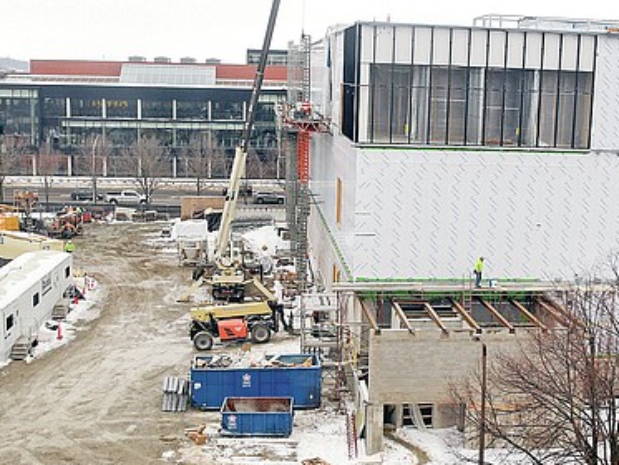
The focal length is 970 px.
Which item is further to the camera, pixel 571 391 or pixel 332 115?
pixel 332 115

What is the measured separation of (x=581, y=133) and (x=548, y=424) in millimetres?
14797

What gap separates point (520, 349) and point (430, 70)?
10446 mm

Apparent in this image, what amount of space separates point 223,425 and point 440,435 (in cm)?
693

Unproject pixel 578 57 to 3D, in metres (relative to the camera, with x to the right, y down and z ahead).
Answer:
(9.36, -6.09, 33.48)

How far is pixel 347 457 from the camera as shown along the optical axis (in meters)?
28.7

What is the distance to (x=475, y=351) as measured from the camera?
29.3 meters

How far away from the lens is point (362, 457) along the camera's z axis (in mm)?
28690

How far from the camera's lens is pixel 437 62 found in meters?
33.2

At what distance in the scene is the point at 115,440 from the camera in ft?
99.2

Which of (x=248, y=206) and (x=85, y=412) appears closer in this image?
(x=85, y=412)

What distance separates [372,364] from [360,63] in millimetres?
10550

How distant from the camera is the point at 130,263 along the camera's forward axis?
5818 centimetres

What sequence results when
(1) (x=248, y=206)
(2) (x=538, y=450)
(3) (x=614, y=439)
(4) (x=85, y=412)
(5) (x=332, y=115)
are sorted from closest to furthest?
(3) (x=614, y=439) < (2) (x=538, y=450) < (4) (x=85, y=412) < (5) (x=332, y=115) < (1) (x=248, y=206)

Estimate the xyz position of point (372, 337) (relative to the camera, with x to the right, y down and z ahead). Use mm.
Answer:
(1908, 3182, 29025)

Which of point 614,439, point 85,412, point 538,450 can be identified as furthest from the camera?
point 85,412

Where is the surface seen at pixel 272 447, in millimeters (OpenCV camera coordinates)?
(-1114, 6596, 29532)

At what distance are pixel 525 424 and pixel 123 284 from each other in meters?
31.5

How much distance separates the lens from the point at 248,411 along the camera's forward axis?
32.1 meters

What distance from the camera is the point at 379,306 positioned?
3364 centimetres

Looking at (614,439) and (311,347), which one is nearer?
(614,439)

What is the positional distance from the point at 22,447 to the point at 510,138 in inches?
748

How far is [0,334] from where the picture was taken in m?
37.9
